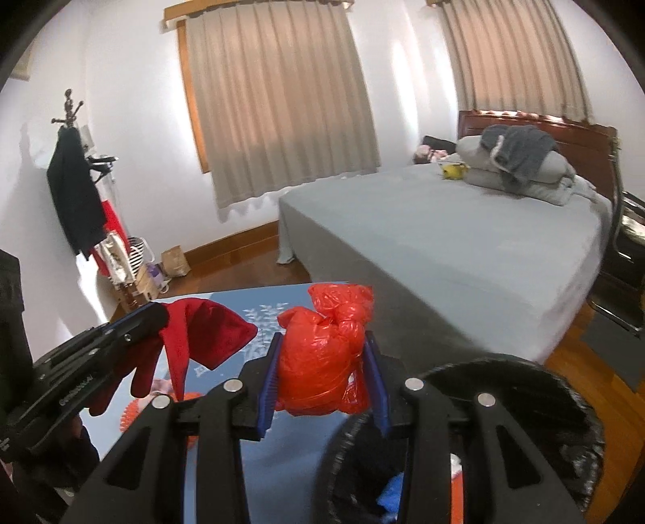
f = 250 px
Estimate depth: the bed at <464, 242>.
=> about 65.5cm
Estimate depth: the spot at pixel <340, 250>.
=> about 93.0cm
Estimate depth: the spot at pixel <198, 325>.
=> about 17.3cm
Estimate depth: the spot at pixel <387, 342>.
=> about 76.3cm
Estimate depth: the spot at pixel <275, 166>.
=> about 200.5cm
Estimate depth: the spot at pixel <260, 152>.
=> about 190.4cm
